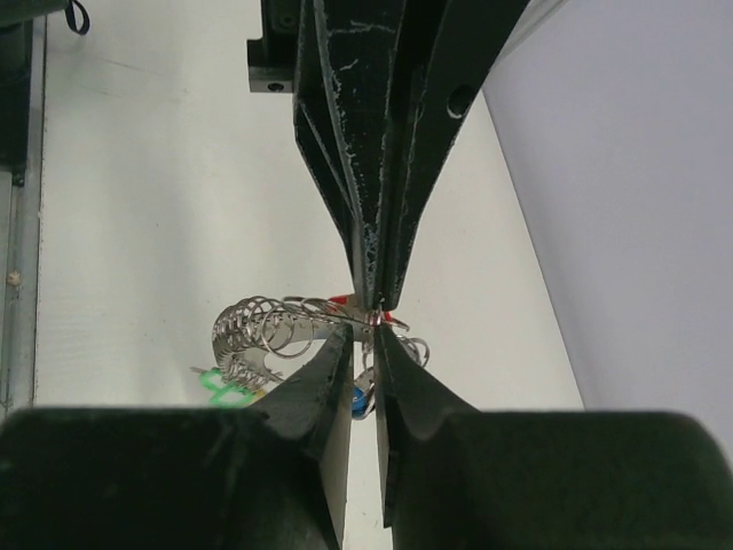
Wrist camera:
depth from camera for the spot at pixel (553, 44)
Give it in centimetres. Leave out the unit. 78.3
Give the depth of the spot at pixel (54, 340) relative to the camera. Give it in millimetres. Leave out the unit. 334
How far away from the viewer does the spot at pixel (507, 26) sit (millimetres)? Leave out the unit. 111
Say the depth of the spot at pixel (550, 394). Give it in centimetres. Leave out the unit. 66.0
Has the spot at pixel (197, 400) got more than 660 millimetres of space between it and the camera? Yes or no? no
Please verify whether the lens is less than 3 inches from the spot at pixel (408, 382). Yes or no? no
